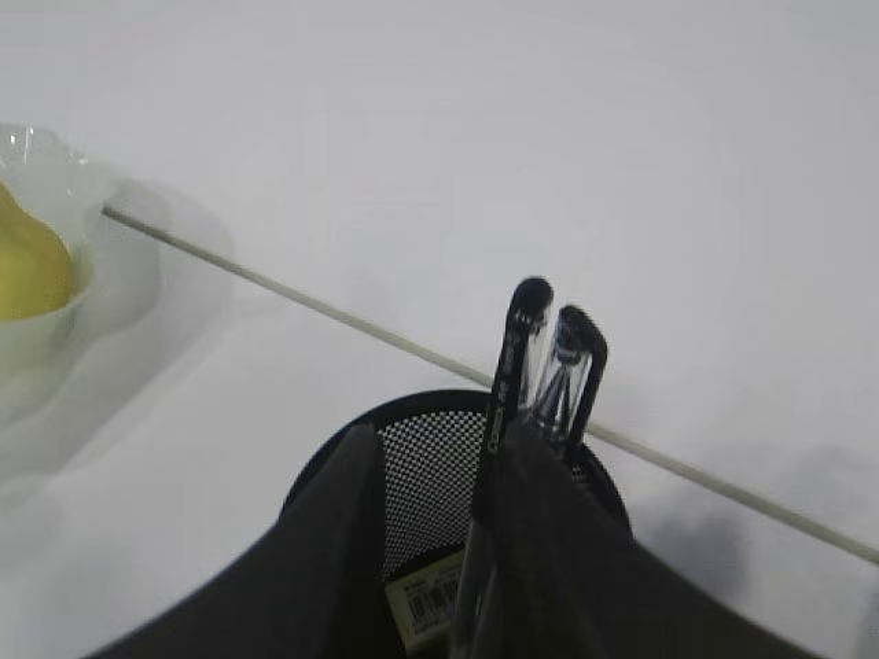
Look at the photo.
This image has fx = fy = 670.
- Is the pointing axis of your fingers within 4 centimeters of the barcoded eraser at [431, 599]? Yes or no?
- No.
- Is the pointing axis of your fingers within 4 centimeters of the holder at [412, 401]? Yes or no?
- Yes.
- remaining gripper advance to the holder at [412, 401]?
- ~5.2 centimeters.
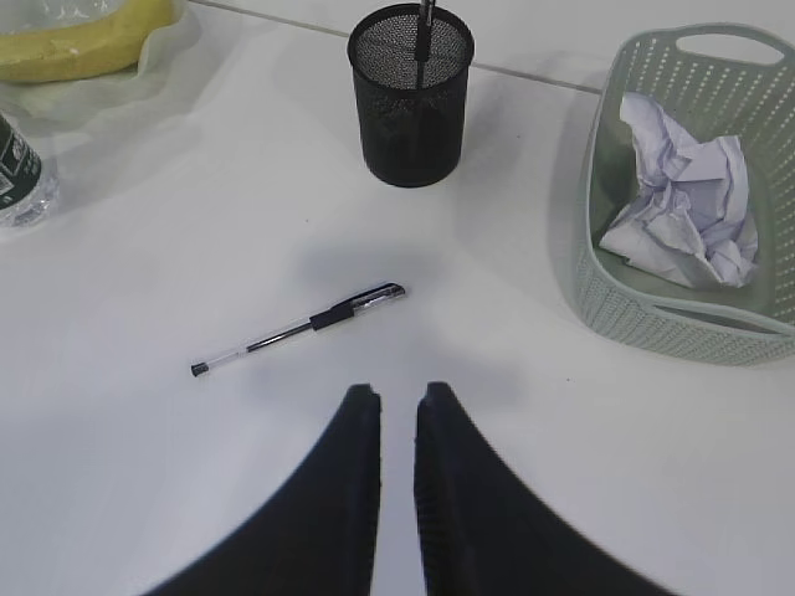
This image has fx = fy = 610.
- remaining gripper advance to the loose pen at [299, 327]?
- ~26.7 centimeters.
